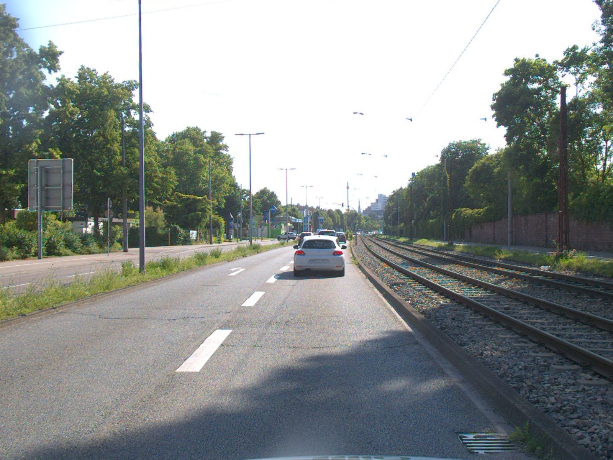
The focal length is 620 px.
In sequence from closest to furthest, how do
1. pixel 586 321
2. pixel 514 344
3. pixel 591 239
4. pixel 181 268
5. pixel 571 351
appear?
pixel 571 351 → pixel 514 344 → pixel 586 321 → pixel 181 268 → pixel 591 239

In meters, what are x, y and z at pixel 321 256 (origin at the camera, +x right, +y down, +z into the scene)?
(0.50, 0.84, 20.40)

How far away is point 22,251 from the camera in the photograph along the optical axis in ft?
123

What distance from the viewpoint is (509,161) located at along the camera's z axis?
140 ft

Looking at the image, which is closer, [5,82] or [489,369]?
[489,369]

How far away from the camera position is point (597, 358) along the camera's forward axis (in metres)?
6.96

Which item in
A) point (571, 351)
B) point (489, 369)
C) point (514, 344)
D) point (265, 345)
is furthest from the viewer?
point (265, 345)

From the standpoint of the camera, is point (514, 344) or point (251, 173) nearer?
point (514, 344)

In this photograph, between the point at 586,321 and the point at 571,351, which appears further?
the point at 586,321

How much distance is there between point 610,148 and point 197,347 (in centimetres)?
3286

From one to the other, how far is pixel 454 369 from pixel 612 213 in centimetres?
2805

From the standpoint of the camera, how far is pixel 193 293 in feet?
51.6

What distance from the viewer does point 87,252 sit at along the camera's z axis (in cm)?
4596

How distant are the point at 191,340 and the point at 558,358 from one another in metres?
4.93

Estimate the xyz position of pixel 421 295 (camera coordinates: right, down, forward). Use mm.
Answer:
(2701, 1458, 14412)

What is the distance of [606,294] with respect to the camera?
48.6 feet

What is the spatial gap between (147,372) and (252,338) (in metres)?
2.45

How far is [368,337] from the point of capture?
9.31 meters

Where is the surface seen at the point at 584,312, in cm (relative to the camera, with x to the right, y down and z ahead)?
(509, 144, 1116)

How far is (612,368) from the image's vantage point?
6002 mm

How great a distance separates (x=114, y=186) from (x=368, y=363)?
149 feet

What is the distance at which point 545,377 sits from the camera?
20.3ft

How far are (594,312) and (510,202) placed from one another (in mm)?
40829
